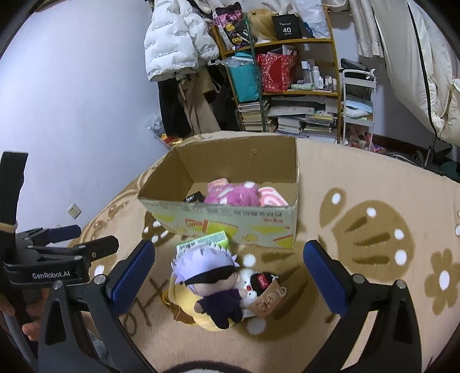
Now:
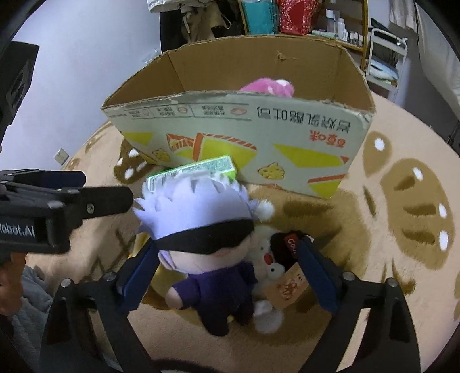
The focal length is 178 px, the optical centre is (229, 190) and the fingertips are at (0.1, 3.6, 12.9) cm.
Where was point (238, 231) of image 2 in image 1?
[226, 271]
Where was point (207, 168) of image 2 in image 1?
[212, 239]
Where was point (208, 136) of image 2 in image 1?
[210, 221]
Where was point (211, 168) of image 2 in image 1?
[214, 239]
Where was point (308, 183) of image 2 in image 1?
[273, 241]
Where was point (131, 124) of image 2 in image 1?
[160, 211]
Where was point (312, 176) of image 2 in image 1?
[273, 237]
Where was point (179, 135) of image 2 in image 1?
[193, 220]
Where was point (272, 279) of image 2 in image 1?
[250, 299]
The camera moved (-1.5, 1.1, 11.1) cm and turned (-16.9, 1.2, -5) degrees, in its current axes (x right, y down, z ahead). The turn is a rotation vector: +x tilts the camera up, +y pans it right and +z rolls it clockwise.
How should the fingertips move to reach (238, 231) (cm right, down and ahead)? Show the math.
In image 1: (226, 271)
Lens distortion: too large to triangulate
Depth ≈ 10.1 cm
Right of the camera = (x - centre x) · depth / focal length = (238 - 229) · 10.1 / 178 = 0.5 cm
Down from the camera = (y - centre y) · depth / focal length = (231 - 190) · 10.1 / 178 = 2.3 cm
From the fingertips = (right, down, depth) - fingertips = (0.5, 2.3, 10.1) - (0.1, 3.6, 12.9) = (0.4, -1.3, -2.8) cm
Between the fingers? no
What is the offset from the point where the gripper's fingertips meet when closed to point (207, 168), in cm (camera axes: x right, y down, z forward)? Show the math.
In image 1: (212, 239)
Lens distortion: too large to triangulate
Depth ≈ 14.0 cm
Right of the camera = (x - centre x) · depth / focal length = (207 - 229) · 14.0 / 178 = -1.7 cm
Down from the camera = (y - centre y) · depth / focal length = (168 - 190) · 14.0 / 178 = -1.7 cm
From the fingertips = (right, down, depth) - fingertips = (-1.7, -1.7, 14.0) - (0.1, 3.6, 12.9) = (-1.8, -5.3, 1.1) cm
Between the fingers? no
